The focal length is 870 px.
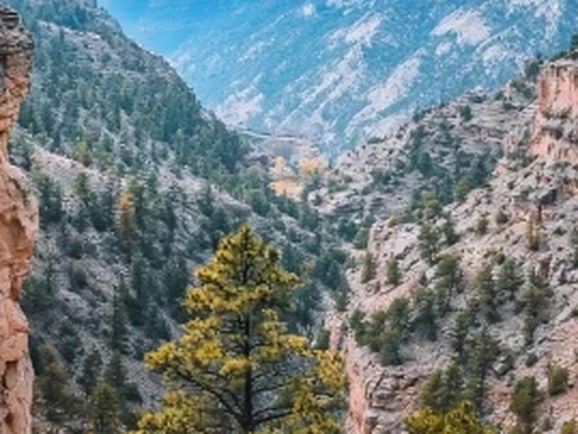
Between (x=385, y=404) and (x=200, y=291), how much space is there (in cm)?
3946

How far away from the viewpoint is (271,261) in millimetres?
18467

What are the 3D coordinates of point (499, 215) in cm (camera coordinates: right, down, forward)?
(1842, -21, 7743)

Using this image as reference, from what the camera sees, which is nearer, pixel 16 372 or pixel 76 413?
pixel 16 372

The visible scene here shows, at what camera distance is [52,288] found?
63.0m

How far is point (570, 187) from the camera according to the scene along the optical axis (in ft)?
250

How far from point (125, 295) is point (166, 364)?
164ft

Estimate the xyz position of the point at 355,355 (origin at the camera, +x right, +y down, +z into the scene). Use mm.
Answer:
(4595, 9617, 61998)

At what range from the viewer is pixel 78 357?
2259 inches

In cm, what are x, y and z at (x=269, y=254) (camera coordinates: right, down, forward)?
(-43, 78, 1863)

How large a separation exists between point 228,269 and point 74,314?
47.7m

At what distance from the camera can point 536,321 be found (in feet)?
192

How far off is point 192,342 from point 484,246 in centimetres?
5749

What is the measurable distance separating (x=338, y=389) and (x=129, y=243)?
201 feet

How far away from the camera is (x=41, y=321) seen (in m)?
60.0

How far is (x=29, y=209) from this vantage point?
31621mm

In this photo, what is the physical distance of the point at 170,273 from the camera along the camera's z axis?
258ft

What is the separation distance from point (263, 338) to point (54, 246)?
55683mm

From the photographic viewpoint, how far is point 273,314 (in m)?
18.4
